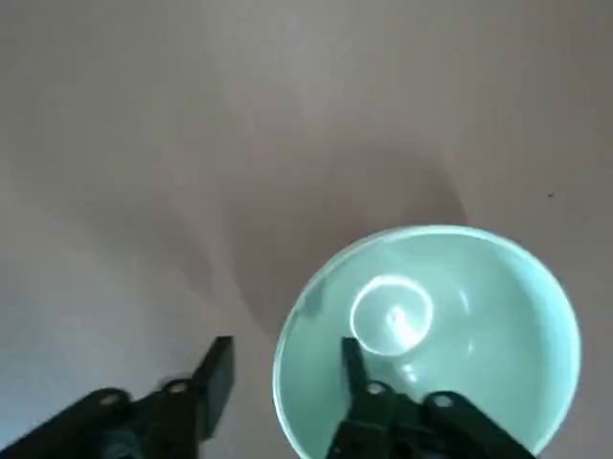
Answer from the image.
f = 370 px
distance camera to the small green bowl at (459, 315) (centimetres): 18
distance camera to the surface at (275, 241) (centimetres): 18
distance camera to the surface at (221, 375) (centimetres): 13
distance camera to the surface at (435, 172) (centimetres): 18
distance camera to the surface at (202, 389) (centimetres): 11
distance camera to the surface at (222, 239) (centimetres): 18
